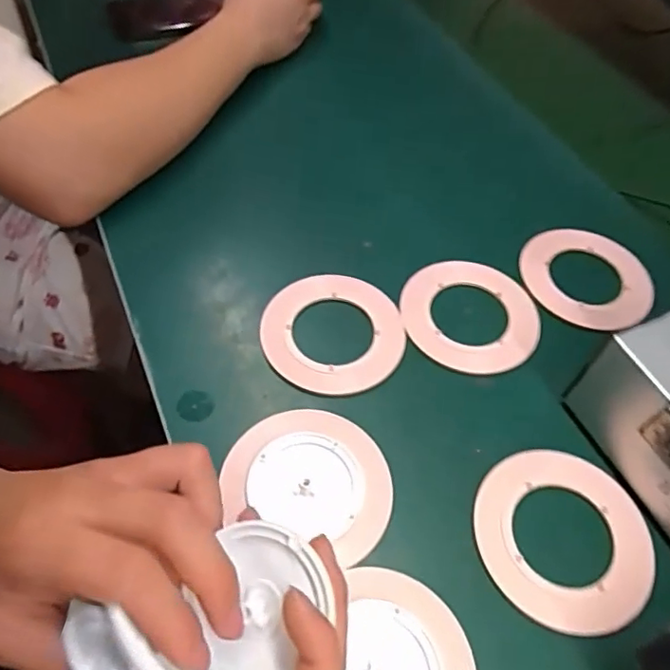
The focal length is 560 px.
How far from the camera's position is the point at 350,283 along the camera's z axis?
1.415ft

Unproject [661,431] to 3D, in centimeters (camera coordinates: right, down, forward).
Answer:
(18.1, 5.3, 31.2)

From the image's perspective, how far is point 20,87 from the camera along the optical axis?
39.1 cm

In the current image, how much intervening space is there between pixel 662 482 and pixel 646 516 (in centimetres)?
3.0

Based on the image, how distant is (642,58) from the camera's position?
81.6cm

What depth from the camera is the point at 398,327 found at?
0.411m

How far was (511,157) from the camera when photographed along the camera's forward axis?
0.619 meters

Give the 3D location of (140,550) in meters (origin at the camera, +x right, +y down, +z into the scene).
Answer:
(-0.070, 0.078, 0.203)

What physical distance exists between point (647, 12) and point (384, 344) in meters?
0.689

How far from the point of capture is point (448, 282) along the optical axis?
43.7 cm

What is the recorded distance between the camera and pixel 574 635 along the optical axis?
302 millimetres

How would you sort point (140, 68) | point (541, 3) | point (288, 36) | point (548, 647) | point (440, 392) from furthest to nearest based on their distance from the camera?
point (541, 3) > point (288, 36) > point (140, 68) > point (440, 392) > point (548, 647)

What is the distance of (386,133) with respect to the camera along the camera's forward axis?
0.628 meters

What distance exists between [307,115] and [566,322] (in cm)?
35.7

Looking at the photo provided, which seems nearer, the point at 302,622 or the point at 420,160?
the point at 302,622

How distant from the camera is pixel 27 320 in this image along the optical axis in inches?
25.07

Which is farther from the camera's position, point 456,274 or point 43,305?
point 43,305

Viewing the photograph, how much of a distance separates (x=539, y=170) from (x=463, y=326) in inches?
11.37

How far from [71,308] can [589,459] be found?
556 millimetres

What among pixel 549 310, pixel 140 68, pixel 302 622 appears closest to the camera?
pixel 302 622

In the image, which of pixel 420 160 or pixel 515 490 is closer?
pixel 515 490

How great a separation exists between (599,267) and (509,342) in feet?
0.387

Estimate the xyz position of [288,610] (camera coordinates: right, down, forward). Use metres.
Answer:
(-0.017, 0.101, 0.206)
